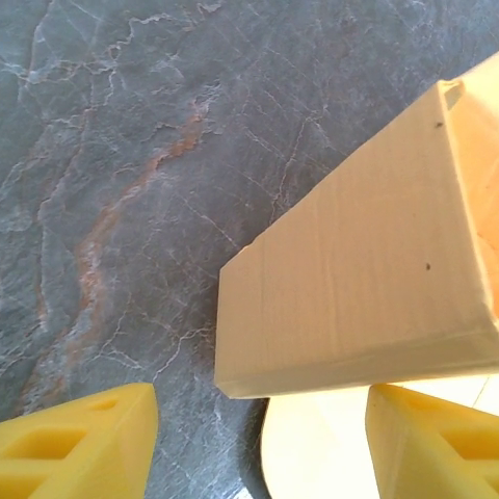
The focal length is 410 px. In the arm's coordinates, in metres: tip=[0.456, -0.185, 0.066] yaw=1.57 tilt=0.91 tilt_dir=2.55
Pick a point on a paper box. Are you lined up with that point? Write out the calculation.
Paper box: pixel (446, 234)
Where the gripper would land, going straight down: (173, 390)
Error right in the picture ≈ -0.001 m
Error up in the picture ≈ 0.027 m
Picture right, in the arm's axes = (cos(yaw), sin(yaw)) = (cos(1.57), sin(1.57)) = (0.001, 1.000)
Picture up, in the arm's axes = (-sin(yaw), cos(yaw)) = (-1.000, 0.001)
Move = error right · picture right + error up · picture up = -0.001 · (0.001, 1.000) + 0.027 · (-1.000, 0.001) = (-0.027, -0.001) m
New position = tip + move = (0.456, -0.185) + (-0.027, -0.001) = (0.429, -0.186) m
Length of the move = √((-0.027)² + (-0.001)²) = 0.027 m
Lined up (within 0.02 m)? 0.027 ≥ 0.02, so no
